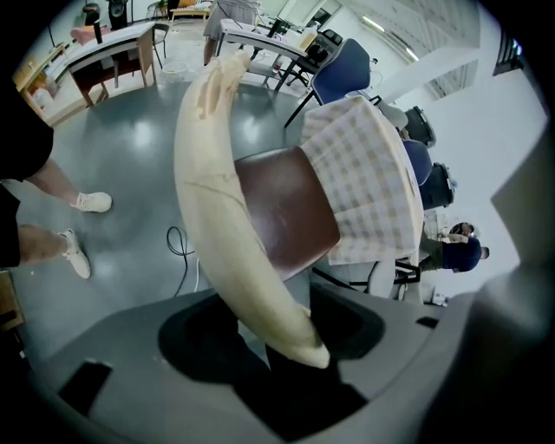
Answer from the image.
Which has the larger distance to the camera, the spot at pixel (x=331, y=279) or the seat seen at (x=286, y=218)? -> spot at pixel (x=331, y=279)
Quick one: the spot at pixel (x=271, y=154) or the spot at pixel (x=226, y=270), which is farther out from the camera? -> spot at pixel (x=271, y=154)
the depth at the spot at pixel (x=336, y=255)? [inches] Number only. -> 22.9
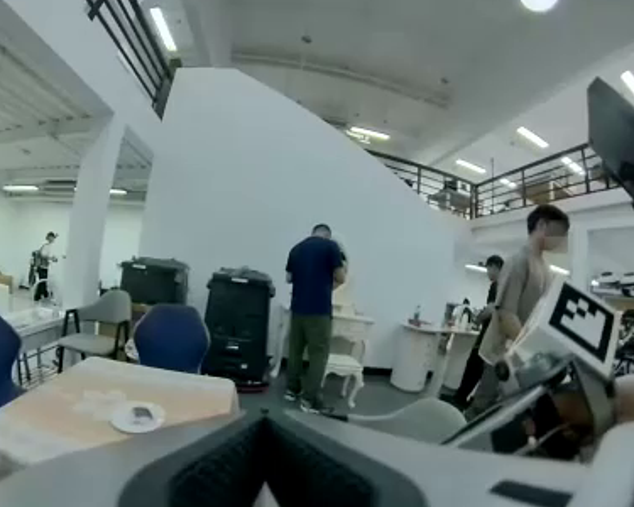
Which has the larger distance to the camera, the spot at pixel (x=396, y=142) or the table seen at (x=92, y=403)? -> spot at pixel (x=396, y=142)
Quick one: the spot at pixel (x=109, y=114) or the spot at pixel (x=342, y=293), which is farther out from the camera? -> spot at pixel (x=342, y=293)
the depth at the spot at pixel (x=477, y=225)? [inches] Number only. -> 194.5
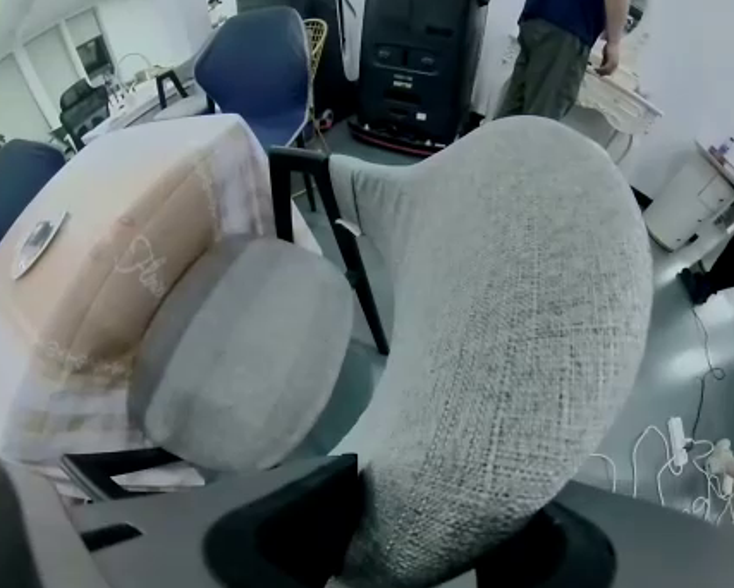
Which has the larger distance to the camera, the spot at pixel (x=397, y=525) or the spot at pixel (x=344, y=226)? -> spot at pixel (x=344, y=226)
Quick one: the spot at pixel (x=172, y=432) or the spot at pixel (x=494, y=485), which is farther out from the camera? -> spot at pixel (x=172, y=432)
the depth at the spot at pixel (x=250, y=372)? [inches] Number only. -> 14.7
